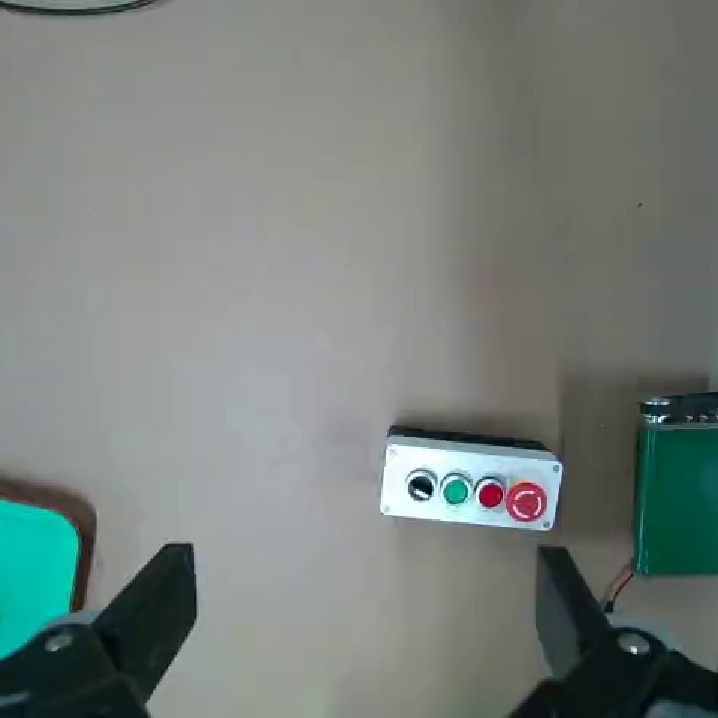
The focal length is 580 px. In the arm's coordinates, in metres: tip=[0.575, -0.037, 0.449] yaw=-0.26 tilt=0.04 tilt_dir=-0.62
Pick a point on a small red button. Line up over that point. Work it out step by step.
Small red button: pixel (525, 501)
Spot straight below the gripper: (384, 355)
Gap right in the picture ~ 0.131 m
Gap up in the picture ~ -0.129 m
Picture right, in the arm's axes = (cos(yaw), sin(yaw)) = (cos(-0.26), sin(-0.26)) = (0.966, -0.257)
Picture up, in the arm's axes = (-sin(yaw), cos(yaw)) = (0.257, 0.966)
Move = gap right * picture right + gap up * picture up = 0.131 * (0.966, -0.257) + (-0.129) * (0.257, 0.966) = (0.093, -0.158) m
Goal = tip + move = (0.575, -0.037) + (0.093, -0.158) = (0.668, -0.195) m
Distance to move = sqrt(0.093**2 + (-0.158)**2) = 0.183 m
Lined up to begin with (within 0.02 m)? 0.183 >= 0.02, so no
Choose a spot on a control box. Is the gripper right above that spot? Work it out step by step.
Control box: pixel (439, 474)
Spot straight below the gripper: (384, 355)
Gap right in the picture ~ 0.051 m
Gap up in the picture ~ -0.107 m
Picture right, in the arm's axes = (cos(yaw), sin(yaw)) = (cos(-0.26), sin(-0.26)) = (0.966, -0.257)
Picture up, in the arm's axes = (-sin(yaw), cos(yaw)) = (0.257, 0.966)
Move = gap right * picture right + gap up * picture up = 0.051 * (0.966, -0.257) + (-0.107) * (0.257, 0.966) = (0.022, -0.116) m
Goal = tip + move = (0.575, -0.037) + (0.022, -0.116) = (0.597, -0.153) m
Distance to move = sqrt(0.022**2 + (-0.116)**2) = 0.118 m
Lined up (within 0.02 m)? 0.118 >= 0.02, so no
